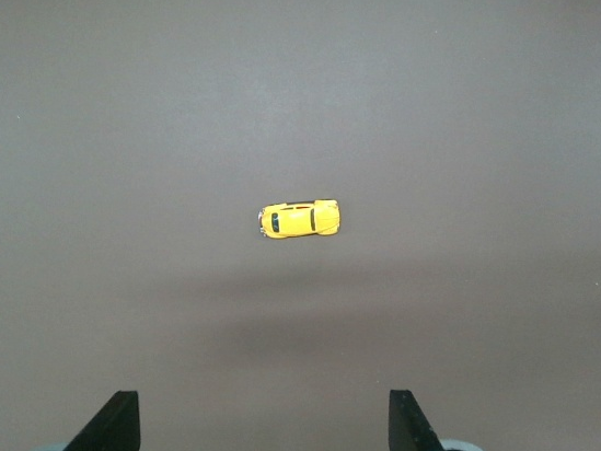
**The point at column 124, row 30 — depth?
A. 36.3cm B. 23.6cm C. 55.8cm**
C

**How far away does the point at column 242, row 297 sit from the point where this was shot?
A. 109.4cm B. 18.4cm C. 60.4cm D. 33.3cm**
C

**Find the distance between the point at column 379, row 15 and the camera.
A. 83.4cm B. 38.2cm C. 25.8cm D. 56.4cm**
D

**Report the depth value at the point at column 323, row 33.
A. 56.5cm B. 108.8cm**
A

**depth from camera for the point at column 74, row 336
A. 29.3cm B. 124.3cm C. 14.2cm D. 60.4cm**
D

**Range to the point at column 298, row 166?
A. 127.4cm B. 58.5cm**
B

